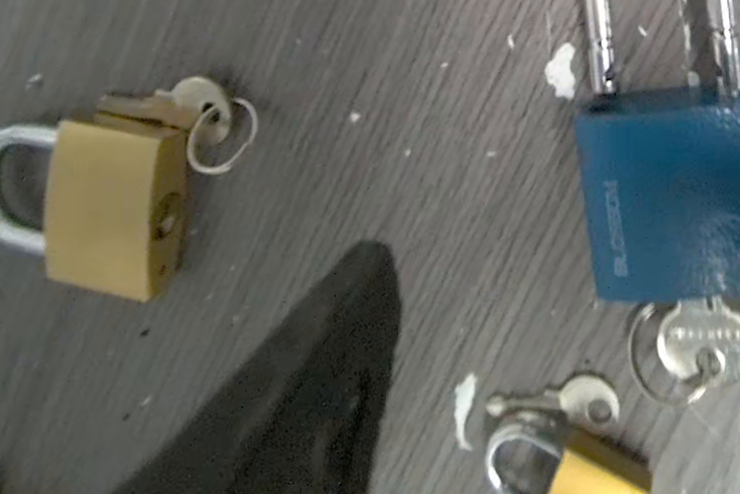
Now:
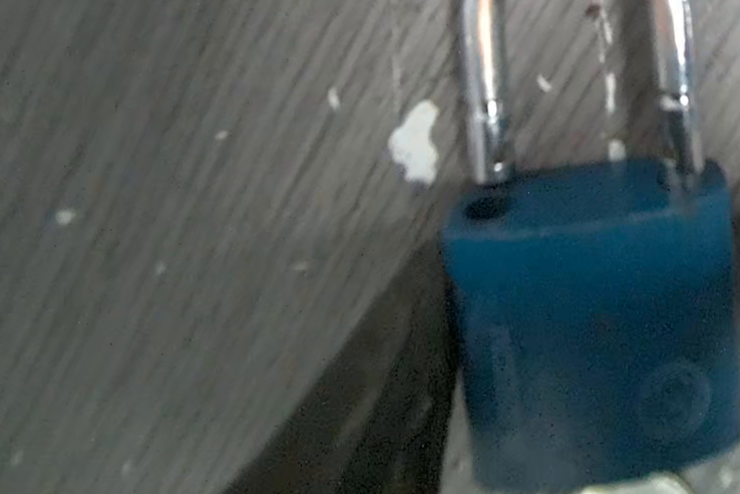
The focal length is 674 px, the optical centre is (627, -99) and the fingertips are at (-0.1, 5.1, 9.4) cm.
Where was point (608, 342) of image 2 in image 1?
[680, 194]
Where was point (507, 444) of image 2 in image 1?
[616, 264]
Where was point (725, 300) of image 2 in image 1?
out of view
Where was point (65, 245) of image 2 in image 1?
[354, 135]
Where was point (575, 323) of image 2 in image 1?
[658, 180]
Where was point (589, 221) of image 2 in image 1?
[665, 112]
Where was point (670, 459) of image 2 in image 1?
[726, 285]
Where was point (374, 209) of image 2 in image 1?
[536, 116]
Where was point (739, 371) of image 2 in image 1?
out of view
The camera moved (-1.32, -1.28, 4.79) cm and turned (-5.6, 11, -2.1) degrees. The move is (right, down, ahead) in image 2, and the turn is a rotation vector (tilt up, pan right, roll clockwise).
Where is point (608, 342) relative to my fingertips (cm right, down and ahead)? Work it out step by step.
Match in image 1: (680, 194)
Lens distortion: small
With the camera's turn undone = (680, 194) rotated by (5.6, -11, 2.1) degrees = (541, 119)
Parallax in y = 119 − 342 = -223 px
Pixels from centre = 119 − (-99) = 218 px
Depth = (focal length × move down − pixels from centre × move ahead) / parallax = (674 × (-1.28) − 218 × 4.79) / (-223) = (-862.72 − 1044.22) / (-223) = -1906.94 / (-223) = 8.6 cm
Right of the camera ≈ -0.2 cm
Down from the camera ≈ 5.2 cm
From the fingertips = (right, down, depth) − fingertips = (-0.2, 5.2, 8.6) − (-0.1, 5.1, 9.4) = (-0.1, 0.1, -0.8) cm
Between the fingers? yes
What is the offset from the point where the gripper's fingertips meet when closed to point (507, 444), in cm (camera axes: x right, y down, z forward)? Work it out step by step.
Match in image 1: (616, 264)
Lens distortion: small
With the camera's turn undone = (616, 264) rotated by (5.6, -11, 2.1) degrees = (476, 187)
Parallax in y = 187 − 444 = -257 px
Pixels from centre = 187 − (-99) = 286 px
Depth = (focal length × move down − pixels from centre × move ahead) / parallax = (674 × (-1.28) − 286 × 4.79) / (-257) = (-862.72 − 1369.94) / (-257) = -2232.66 / (-257) = 8.7 cm
Right of the camera ≈ -1.6 cm
Down from the camera ≈ 6.5 cm
From the fingertips = (right, down, depth) − fingertips = (-1.6, 6.5, 8.7) − (-0.1, 5.1, 9.4) = (-1.5, 1.4, -0.7) cm
Between the fingers? yes
